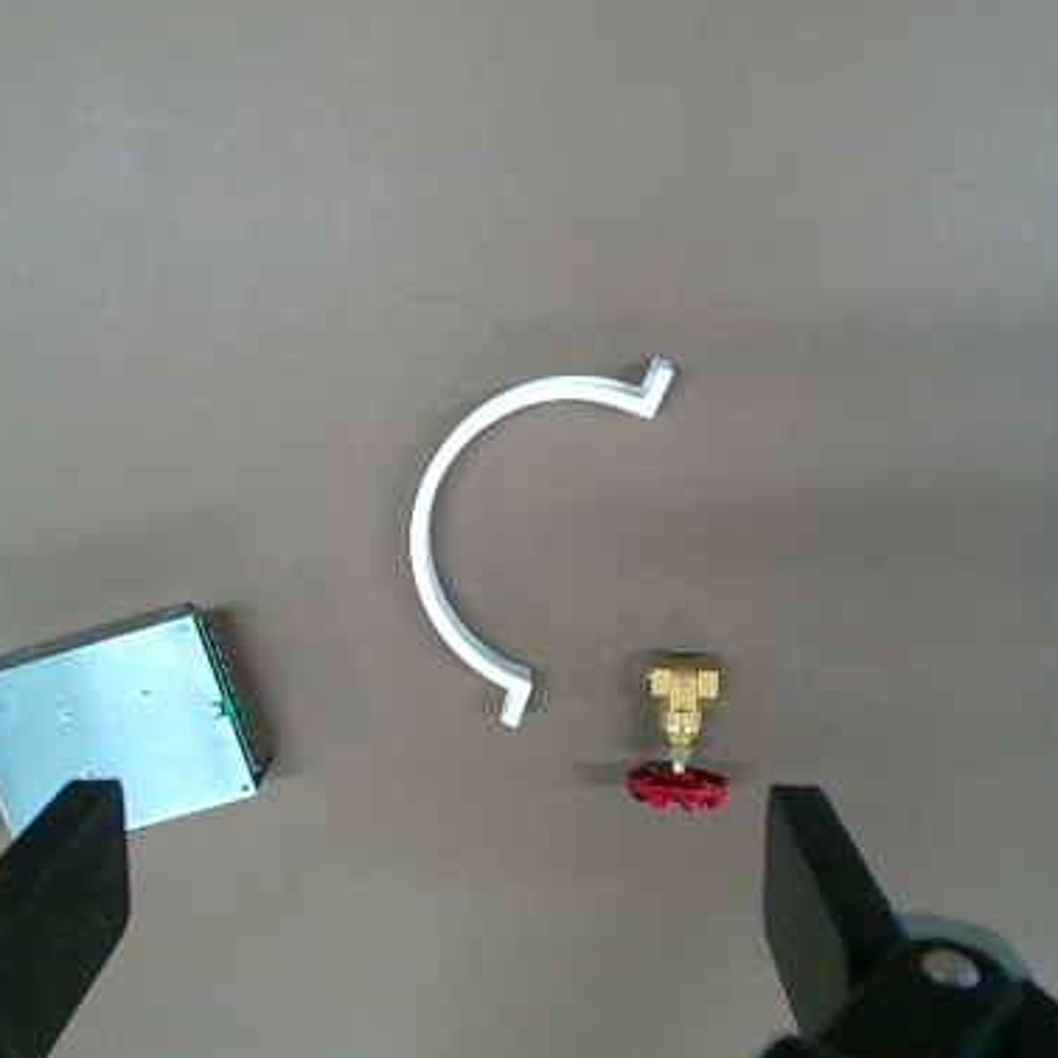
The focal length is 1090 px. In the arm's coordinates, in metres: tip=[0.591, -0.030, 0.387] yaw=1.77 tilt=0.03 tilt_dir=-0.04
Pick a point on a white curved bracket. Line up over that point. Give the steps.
White curved bracket: pixel (638, 399)
Spot straight below the gripper: (500, 463)
Error right in the image ≈ 0.068 m
Error up in the image ≈ 0.034 m
Image right, in the arm's axes = (cos(yaw), sin(yaw)) = (cos(1.77), sin(1.77)) = (-0.198, 0.980)
Image up, in the arm's axes = (-sin(yaw), cos(yaw)) = (-0.980, -0.198)
Move = error right · image right + error up · image up = 0.068 · (-0.198, 0.980) + 0.034 · (-0.980, -0.198) = (-0.047, 0.060) m
Goal = tip + move = (0.591, -0.030) + (-0.047, 0.060) = (0.544, 0.030) m
Length of the move = √((-0.047)² + 0.060²) = 0.076 m
Lined up before moving (within 0.02 m)? 0.076 ≥ 0.02, so no
